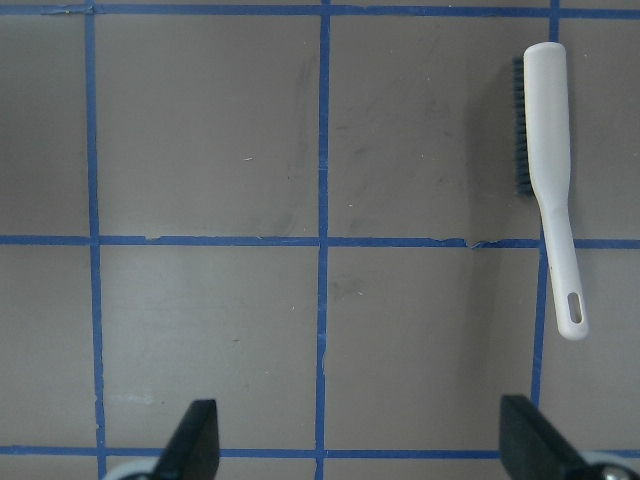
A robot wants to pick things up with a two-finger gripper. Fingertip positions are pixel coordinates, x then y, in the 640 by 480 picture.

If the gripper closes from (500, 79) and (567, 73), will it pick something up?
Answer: No

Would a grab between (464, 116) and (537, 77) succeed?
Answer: No

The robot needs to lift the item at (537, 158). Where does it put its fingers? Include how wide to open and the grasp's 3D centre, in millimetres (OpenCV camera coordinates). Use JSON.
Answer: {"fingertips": [[515, 194], [572, 183]], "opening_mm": 58, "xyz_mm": [224, -54, 468]}

